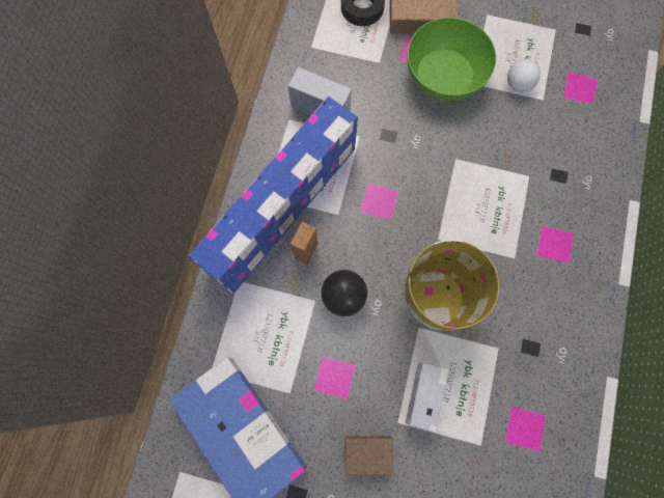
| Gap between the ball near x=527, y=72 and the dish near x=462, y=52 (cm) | 2.6 centimeters |
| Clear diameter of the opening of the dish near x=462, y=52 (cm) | 11.5 centimeters |
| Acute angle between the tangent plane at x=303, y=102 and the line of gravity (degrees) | 0 degrees |
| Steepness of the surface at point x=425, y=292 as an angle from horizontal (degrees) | 0 degrees |
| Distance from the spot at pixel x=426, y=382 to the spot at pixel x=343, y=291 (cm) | 14.1 centimeters |
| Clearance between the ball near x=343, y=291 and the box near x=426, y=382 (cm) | 9.4 centimeters |
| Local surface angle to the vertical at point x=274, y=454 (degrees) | 90 degrees |
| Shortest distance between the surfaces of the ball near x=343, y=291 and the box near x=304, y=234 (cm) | 3.4 centimeters |
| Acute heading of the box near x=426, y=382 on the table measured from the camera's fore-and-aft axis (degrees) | 15 degrees |
